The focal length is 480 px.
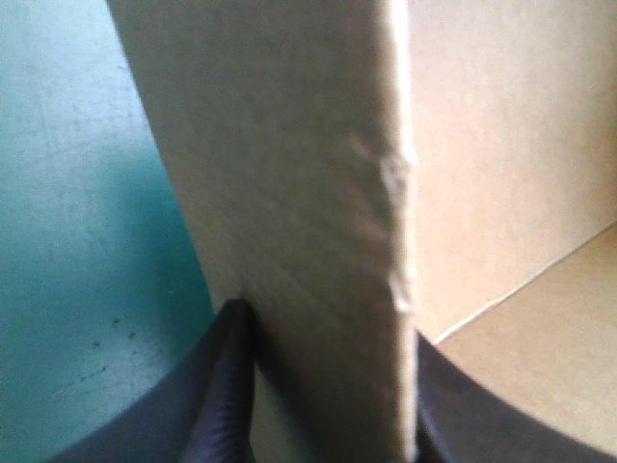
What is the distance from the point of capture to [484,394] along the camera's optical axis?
0.07 metres

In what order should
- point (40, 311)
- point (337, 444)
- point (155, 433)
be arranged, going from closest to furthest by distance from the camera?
point (155, 433), point (337, 444), point (40, 311)

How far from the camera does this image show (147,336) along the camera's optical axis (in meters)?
0.26

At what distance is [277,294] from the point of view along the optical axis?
0.314 feet

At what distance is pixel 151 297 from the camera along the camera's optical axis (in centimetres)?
26.0

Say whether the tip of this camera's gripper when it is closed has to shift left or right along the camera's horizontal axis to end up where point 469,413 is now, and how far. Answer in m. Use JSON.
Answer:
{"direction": "right", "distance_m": 0.022}

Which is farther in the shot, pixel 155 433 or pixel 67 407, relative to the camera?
pixel 67 407

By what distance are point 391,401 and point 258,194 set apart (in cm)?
4.1

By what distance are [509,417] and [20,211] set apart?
0.24 metres

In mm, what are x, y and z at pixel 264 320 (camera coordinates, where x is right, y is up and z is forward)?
(-9, -25, 106)

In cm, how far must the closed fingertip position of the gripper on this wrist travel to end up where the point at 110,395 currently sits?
17.5

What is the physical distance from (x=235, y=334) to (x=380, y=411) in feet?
0.11

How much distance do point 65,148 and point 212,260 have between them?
164 millimetres

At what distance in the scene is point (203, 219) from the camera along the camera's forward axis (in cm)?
12.0

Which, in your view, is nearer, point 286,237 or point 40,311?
point 286,237

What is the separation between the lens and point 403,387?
71mm

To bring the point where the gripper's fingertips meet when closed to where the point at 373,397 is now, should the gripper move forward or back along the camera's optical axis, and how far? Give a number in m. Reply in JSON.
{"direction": "back", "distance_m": 0.044}

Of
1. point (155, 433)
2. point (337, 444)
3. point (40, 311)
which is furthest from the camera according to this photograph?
point (40, 311)

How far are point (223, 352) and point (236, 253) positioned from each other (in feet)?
0.08

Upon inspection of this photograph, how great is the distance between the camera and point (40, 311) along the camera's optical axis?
9.32 inches

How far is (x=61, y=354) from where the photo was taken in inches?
9.41

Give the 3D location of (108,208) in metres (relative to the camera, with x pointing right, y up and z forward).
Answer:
(-0.104, -0.001, 0.255)

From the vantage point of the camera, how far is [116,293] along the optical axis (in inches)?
9.94

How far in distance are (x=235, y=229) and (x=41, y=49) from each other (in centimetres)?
20.7

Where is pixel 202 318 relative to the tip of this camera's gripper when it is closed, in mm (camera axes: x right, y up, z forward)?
(-59, -32, 151)

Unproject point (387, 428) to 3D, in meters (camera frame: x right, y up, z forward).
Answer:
(0.013, -0.036, 0.077)

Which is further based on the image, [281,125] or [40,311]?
[40,311]
